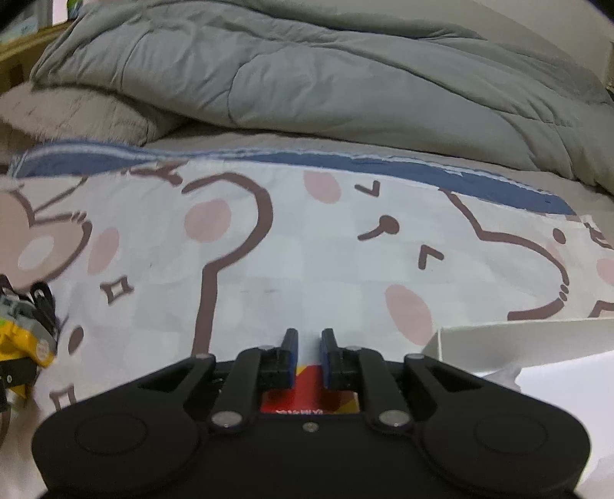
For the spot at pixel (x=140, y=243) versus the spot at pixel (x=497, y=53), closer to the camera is the spot at pixel (x=140, y=243).
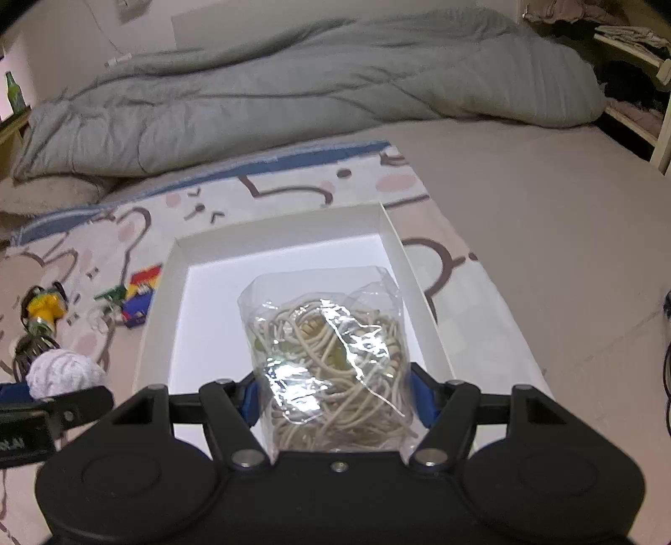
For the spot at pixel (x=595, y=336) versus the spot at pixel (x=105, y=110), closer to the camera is the spot at pixel (x=595, y=336).
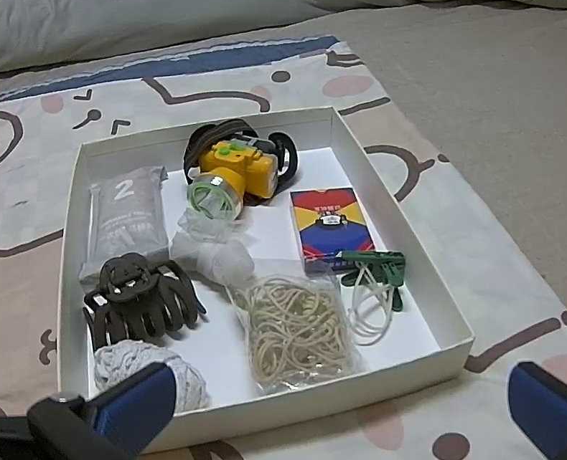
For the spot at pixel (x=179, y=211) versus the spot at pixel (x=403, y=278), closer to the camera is the spot at pixel (x=403, y=278).
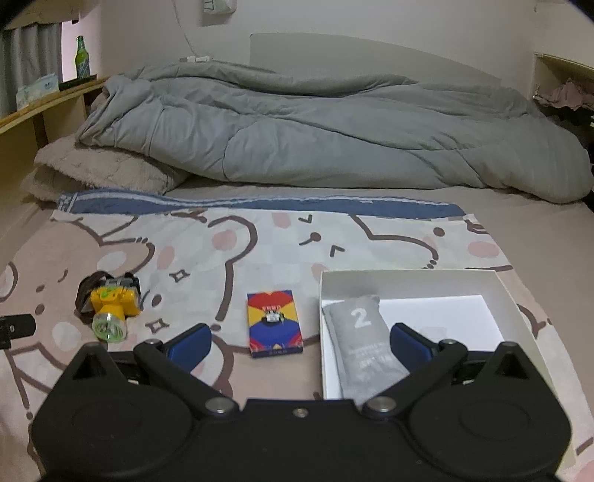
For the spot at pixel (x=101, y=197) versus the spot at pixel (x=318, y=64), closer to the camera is the spot at pixel (x=101, y=197).
